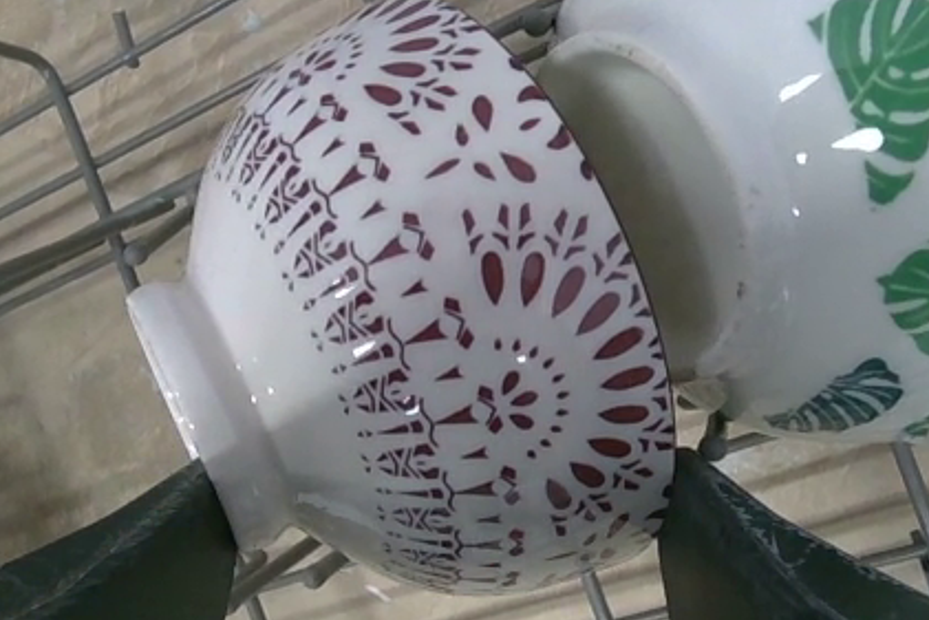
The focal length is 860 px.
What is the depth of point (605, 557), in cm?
13.9
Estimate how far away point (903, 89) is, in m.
0.097
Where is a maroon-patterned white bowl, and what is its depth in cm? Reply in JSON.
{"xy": [404, 349], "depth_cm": 11.6}
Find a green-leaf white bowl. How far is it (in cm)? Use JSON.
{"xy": [870, 73], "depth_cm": 9.8}
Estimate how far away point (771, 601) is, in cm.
8.8
